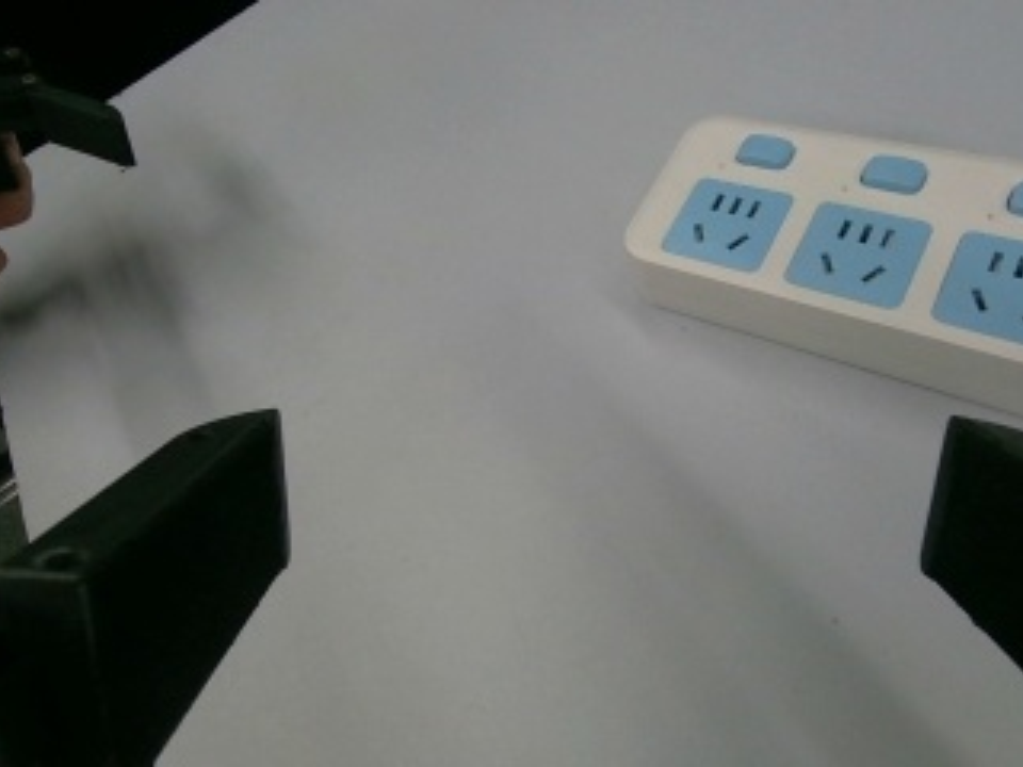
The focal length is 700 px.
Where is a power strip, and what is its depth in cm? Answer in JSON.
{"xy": [992, 279], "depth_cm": 19.2}
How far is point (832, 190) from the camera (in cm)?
22.3
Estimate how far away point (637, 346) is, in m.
0.249
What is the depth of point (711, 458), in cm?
22.1
